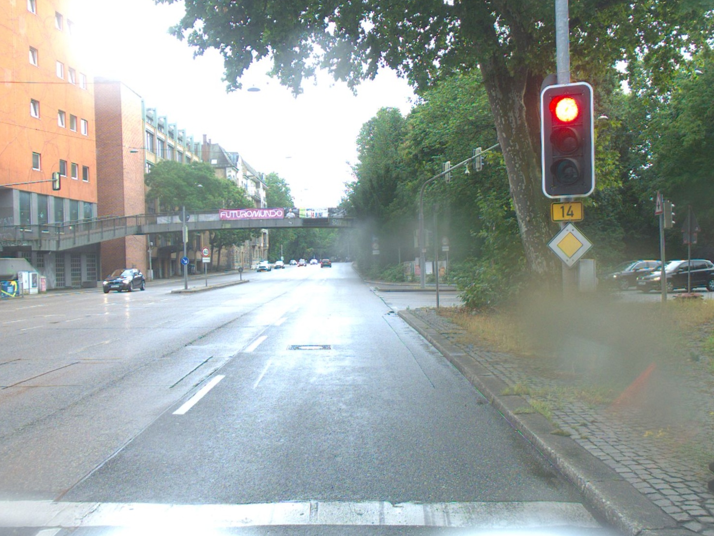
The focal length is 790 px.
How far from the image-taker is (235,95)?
62.5ft

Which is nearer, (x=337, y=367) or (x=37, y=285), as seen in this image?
(x=337, y=367)

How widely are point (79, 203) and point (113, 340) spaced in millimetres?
55761

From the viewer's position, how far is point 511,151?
2267 centimetres

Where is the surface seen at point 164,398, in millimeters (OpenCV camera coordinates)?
(-2236, 1435, 9107)

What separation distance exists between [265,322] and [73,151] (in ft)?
172

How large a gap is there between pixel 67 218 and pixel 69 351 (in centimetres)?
5545

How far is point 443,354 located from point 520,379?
135 inches

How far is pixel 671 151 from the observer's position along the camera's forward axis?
59830 mm

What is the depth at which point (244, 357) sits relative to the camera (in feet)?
43.2

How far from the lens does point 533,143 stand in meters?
23.4

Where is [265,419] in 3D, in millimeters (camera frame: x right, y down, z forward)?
(-917, 1440, 7873)

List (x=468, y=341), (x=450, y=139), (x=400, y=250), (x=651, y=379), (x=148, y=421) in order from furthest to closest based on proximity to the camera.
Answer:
(x=400, y=250) → (x=450, y=139) → (x=468, y=341) → (x=651, y=379) → (x=148, y=421)

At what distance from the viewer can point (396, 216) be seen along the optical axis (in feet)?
199

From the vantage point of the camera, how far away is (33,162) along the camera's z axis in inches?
2390

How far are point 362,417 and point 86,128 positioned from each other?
6840 centimetres

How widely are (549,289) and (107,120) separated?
211 feet

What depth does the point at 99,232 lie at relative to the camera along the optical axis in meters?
64.3

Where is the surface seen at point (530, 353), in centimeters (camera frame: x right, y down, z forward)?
(257, 121, 1176)

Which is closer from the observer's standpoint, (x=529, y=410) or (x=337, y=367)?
(x=529, y=410)

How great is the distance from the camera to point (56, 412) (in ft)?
26.9

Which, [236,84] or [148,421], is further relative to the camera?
[236,84]

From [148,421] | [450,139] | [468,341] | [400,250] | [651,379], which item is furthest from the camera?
[400,250]
